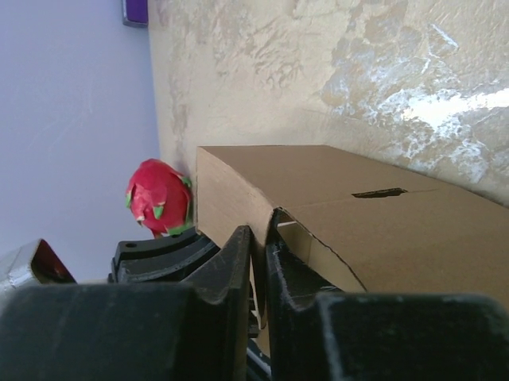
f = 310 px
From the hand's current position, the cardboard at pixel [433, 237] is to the right.
